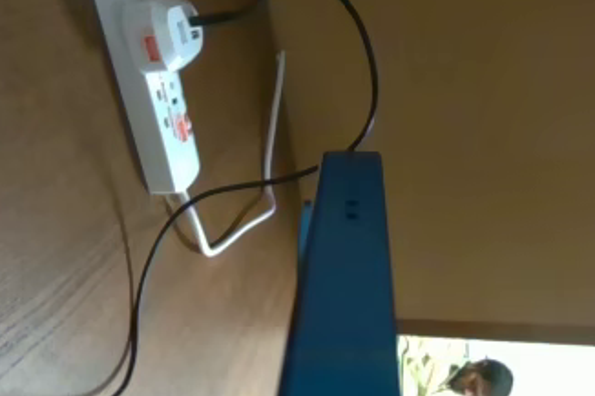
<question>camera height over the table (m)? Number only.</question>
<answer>0.263</answer>
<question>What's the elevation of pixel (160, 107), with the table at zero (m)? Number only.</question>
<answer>0.026</answer>
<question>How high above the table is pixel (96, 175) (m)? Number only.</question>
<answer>0.000</answer>
